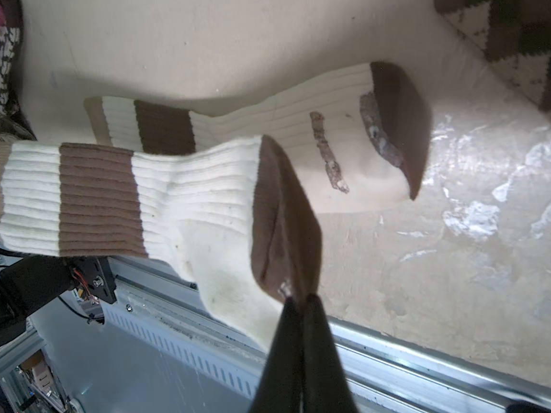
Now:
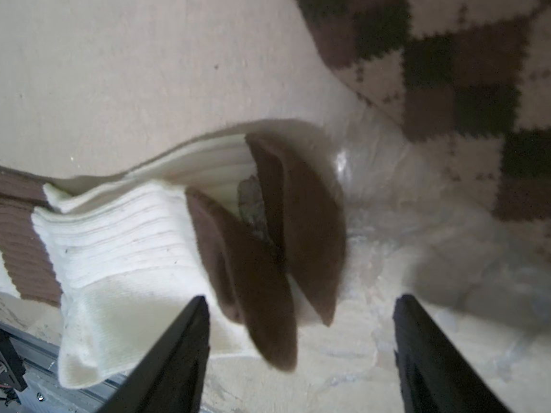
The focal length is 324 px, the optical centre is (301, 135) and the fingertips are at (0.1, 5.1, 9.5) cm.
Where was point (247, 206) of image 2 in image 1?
[367, 111]
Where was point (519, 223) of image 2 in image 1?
out of view
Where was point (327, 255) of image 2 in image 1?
[419, 146]
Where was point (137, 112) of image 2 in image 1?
[282, 52]
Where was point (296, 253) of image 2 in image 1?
[402, 142]
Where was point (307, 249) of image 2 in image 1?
[408, 140]
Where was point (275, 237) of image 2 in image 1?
[388, 130]
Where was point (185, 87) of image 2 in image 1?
[325, 33]
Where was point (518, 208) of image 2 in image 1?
out of view
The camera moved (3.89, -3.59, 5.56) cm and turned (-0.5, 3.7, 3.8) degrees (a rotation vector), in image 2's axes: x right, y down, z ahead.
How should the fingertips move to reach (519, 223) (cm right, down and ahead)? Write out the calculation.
Same point in image 1: out of view, so can't triangulate
Estimated depth ≈ 7.9 cm
Right of the camera = (x - centre x) · depth / focal length = (519 - 301) · 7.9 / 324 = 5.3 cm
Down from the camera = (y - centre y) · depth / focal length = (223 - 135) · 7.9 / 324 = 2.1 cm
Offset = (right, down, depth) - fingertips = (5.3, 2.1, 7.9) - (0.1, 5.1, 9.5) = (5.2, -3.0, -1.6) cm
Between the fingers? no
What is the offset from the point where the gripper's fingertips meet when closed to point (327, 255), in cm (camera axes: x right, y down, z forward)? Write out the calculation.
Same point in image 1: (419, 146)
Lens distortion: small
Corrected for the turn = (419, 146) rotated by (0.5, -3.7, -3.8) degrees = (396, 136)
Shift in y = 136 - 255 = -119 px
Pixels from centre = 136 - 135 = 1 px
Depth = (focal length · move down - pixels from centre · move ahead) / shift = (324 · (-3.59) - 1 · 5.56) / (-119) = (-1163.16 - 5.56) / (-119) = -1168.72 / (-119) = 9.8 cm
Right of the camera ≈ 0.8 cm
Down from the camera ≈ 3.4 cm
Offset = (right, down, depth) - fingertips = (0.8, 3.4, 9.8) - (0.1, 5.1, 9.5) = (0.7, -1.7, 0.3) cm
Between the fingers? maybe
